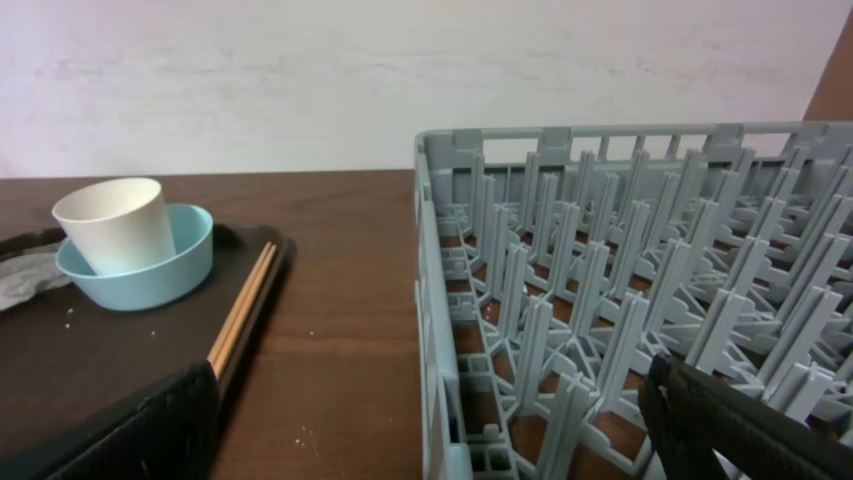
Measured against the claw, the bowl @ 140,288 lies left.
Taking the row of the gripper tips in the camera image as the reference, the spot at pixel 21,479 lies below it.
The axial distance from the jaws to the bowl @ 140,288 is 0.222 metres.
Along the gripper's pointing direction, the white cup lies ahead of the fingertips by 0.223 metres.
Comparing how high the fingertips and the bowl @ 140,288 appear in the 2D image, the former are lower.
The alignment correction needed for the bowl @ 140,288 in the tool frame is 0.227 metres left and 0.108 metres down.
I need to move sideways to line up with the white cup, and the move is 0.230 metres left.
